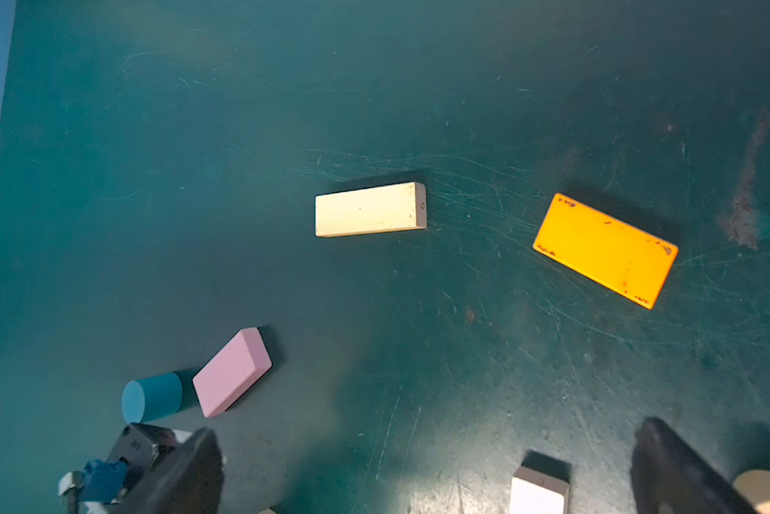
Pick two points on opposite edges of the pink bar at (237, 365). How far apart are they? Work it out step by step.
True span: about 6.4 cm
Edges: (200, 403), (262, 341)
Apparent span = sqrt((262 - 200)^2 + (403 - 341)^2) = 88 px
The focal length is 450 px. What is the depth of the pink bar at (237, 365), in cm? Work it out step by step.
Distance = focal length * true span / apparent span = 450 * 6.4 / 88 = 32.7 cm
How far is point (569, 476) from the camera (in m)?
0.216
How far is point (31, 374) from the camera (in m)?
0.464
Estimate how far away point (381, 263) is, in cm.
28.1
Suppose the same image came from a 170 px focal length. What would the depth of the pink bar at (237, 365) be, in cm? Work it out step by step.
Distance = focal length * true span / apparent span = 170 * 6.4 / 88 = 12.4 cm
